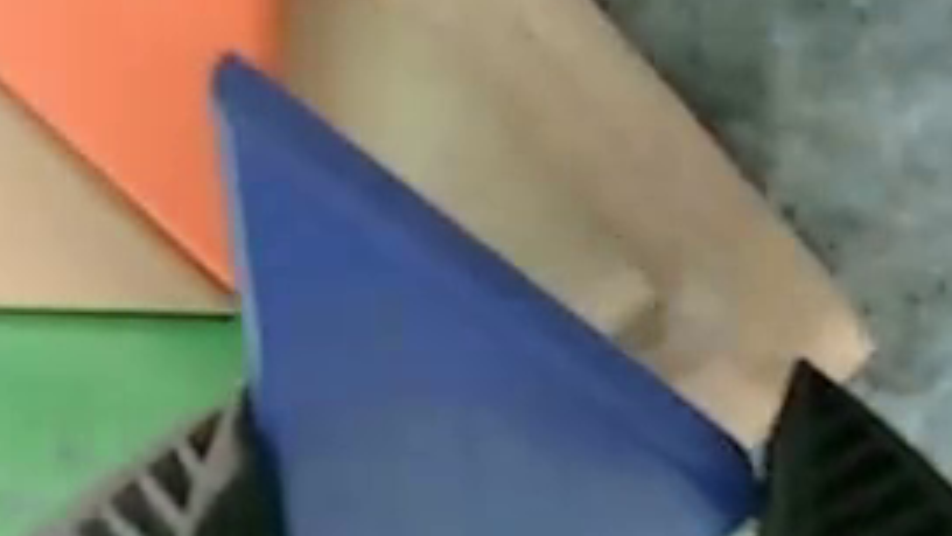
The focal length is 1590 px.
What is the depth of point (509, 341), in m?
0.11
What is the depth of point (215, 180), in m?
0.11
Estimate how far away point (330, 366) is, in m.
0.11
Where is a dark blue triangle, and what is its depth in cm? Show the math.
Location: (502, 485)
Endpoints: (275, 456), (673, 392)
Size in the image = √((673 - 275)² + (456 - 392)²) = 403 px
True size ≈ 2.8 cm
Distance from the camera = focal length · true size / size in the image = 1590 · 2.8 / 403 = 11.0 cm
